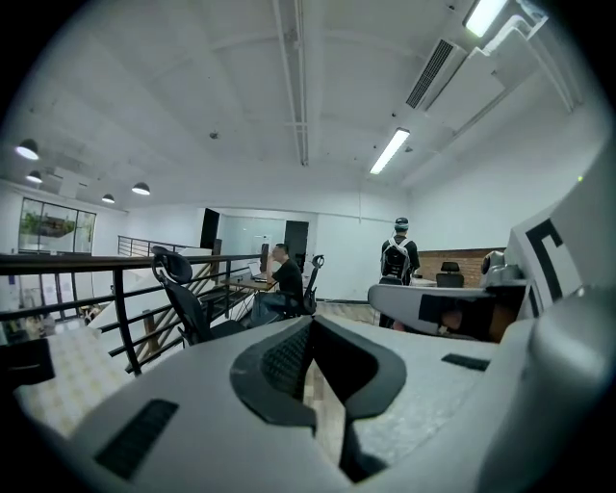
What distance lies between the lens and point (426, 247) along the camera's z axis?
2785 millimetres

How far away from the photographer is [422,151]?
2.127 metres

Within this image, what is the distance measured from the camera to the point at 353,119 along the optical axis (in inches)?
77.32

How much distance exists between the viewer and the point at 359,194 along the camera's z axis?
3.606m

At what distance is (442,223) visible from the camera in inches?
92.79

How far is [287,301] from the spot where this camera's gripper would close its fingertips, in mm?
1892

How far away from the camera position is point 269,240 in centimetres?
432.2

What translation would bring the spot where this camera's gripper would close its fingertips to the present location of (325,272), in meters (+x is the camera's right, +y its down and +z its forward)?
(0.383, 0.628, 3.340)

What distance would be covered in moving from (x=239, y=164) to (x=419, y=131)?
13.891ft

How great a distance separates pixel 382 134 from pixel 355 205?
1789 mm

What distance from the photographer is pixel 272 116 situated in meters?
2.091

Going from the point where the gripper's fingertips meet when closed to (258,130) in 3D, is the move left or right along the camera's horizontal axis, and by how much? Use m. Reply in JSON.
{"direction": "left", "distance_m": 1.041}

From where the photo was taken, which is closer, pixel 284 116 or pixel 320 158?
pixel 284 116

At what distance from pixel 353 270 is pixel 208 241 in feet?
14.239

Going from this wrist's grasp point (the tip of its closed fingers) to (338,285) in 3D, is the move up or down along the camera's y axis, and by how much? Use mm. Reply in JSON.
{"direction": "down", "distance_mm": 963}

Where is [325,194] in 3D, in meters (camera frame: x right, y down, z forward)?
(0.415, -1.277, 3.597)

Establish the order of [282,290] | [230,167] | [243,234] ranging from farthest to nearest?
1. [243,234]
2. [230,167]
3. [282,290]

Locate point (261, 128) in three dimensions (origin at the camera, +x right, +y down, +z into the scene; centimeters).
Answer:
(-95.9, -229.5, 236.6)

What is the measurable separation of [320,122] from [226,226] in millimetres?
3957

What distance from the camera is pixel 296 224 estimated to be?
406.5 centimetres

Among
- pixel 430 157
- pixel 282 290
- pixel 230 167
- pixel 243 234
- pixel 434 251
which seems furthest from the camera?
pixel 243 234

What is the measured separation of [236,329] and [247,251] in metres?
3.501

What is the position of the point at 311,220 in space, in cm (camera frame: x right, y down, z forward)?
(4.6, -60.5, 364.9)

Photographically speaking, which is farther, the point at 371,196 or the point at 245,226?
the point at 245,226

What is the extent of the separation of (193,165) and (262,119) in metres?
2.668

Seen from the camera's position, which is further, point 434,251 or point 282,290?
point 434,251

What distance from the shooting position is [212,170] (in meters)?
3.470
